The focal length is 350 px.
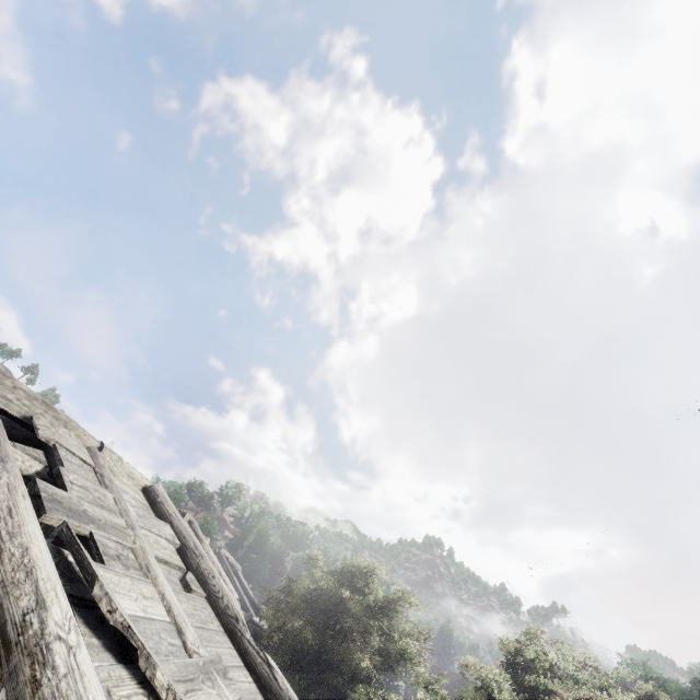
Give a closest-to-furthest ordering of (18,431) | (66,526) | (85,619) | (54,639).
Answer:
(54,639)
(85,619)
(66,526)
(18,431)

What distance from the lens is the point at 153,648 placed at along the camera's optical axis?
3.84m

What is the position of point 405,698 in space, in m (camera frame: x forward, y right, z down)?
(44.22, 6.98, 44.01)

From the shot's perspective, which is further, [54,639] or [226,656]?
[226,656]

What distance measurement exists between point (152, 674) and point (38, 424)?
4146 millimetres

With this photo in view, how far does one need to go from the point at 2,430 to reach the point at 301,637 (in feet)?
46.5

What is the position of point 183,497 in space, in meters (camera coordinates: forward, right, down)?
(43.34, -20.66, 18.22)

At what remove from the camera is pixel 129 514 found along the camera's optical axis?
5773mm

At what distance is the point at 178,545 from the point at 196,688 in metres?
3.74

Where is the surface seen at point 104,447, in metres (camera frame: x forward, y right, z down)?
(6.72, -4.72, 1.88)

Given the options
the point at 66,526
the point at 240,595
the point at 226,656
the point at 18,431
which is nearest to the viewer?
the point at 66,526

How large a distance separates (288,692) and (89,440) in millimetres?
5529

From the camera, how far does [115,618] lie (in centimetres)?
324

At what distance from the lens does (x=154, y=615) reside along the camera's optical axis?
439cm

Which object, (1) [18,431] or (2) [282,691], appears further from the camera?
(1) [18,431]

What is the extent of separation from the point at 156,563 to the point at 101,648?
96.6 inches

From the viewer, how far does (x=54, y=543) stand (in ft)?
37.1

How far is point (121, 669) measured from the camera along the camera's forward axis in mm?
3090

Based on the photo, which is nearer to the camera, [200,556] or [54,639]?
[54,639]

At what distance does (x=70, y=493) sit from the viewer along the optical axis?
4766 millimetres

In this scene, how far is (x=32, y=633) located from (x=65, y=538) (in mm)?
1052

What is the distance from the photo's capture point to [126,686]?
300 cm

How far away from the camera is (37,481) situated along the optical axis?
13.9 feet
